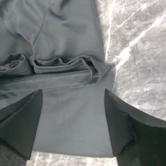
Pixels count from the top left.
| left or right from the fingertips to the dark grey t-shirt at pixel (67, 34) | left |
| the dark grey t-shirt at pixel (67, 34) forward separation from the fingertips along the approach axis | 11.6 cm |
